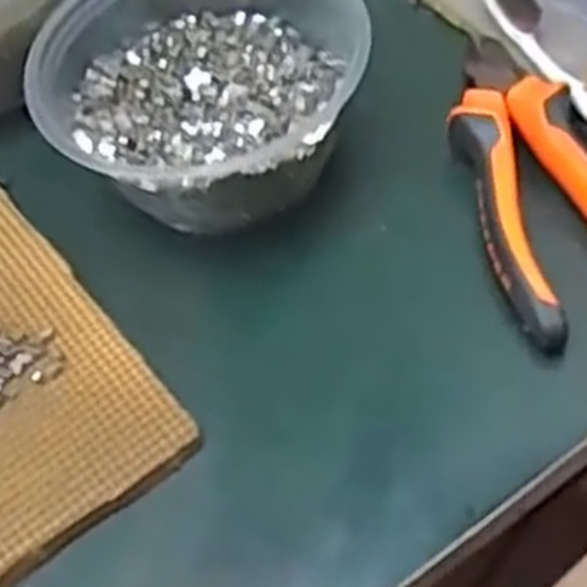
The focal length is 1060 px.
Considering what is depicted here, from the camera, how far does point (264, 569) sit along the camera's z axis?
0.358m

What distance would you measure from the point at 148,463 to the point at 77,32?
194mm

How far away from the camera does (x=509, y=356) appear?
39.7cm

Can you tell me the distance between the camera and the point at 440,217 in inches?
17.19

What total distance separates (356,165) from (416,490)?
6.20 inches

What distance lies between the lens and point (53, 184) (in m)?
0.474

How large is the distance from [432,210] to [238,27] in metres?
0.122

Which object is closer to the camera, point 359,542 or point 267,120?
point 359,542

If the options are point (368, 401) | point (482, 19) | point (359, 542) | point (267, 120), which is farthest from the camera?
point (482, 19)

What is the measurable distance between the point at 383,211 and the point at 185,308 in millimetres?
92

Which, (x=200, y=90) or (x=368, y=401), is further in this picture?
(x=200, y=90)

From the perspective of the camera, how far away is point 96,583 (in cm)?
36.6

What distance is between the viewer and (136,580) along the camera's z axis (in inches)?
14.36

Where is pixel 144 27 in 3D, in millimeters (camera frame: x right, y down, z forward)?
(-66, -117, 474)

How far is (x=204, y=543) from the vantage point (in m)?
0.367

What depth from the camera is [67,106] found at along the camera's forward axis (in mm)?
440

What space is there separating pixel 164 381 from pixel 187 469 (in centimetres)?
4.0

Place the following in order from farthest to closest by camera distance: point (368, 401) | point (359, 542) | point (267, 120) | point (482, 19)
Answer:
point (482, 19), point (267, 120), point (368, 401), point (359, 542)

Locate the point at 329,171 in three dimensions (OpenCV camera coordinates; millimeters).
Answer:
(16, -53, 464)

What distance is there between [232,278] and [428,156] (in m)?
0.098

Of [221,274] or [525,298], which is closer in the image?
[525,298]

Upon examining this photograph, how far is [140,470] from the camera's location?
381mm

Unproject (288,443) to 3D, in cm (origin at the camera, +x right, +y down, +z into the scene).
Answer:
(-0.2, 5.5, 38.5)
